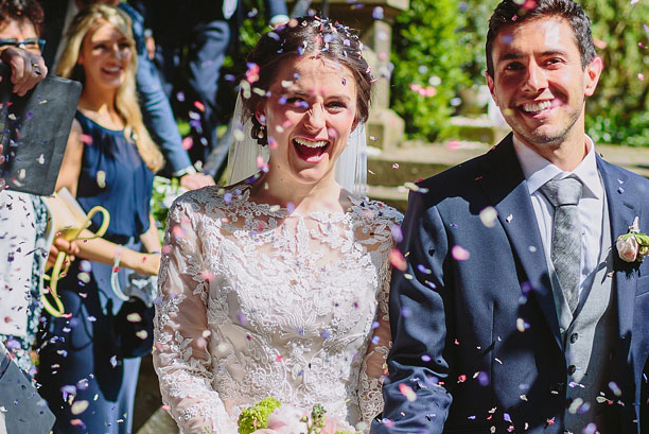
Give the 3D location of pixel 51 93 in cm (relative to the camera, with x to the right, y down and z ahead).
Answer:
(-98, -44, 390)

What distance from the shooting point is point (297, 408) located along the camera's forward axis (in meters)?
3.00

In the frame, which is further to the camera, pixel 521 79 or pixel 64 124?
pixel 64 124

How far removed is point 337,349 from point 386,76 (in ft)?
15.2

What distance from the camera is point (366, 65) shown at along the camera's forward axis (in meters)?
3.22

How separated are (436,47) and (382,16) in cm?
134

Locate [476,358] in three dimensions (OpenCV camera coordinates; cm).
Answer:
(38, 35, 286)

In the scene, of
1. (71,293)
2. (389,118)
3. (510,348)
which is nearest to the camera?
(510,348)

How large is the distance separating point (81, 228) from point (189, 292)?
5.06 ft

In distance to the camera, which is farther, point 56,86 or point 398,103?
point 398,103

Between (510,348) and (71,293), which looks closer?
(510,348)

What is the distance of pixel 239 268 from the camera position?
122 inches

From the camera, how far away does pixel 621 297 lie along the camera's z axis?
2.88 meters

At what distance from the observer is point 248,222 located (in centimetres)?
318

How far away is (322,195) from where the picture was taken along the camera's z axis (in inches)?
127

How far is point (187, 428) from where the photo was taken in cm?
301

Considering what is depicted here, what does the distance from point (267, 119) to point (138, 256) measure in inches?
67.7

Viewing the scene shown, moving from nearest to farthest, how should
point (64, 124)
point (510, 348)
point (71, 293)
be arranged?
point (510, 348) < point (64, 124) < point (71, 293)

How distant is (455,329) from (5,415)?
117 centimetres

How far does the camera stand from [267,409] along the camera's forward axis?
2.85 m

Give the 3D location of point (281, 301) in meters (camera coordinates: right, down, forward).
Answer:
(-0.12, 0.23, 3.07)

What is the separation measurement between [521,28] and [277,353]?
110 centimetres

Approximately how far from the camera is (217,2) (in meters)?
6.91
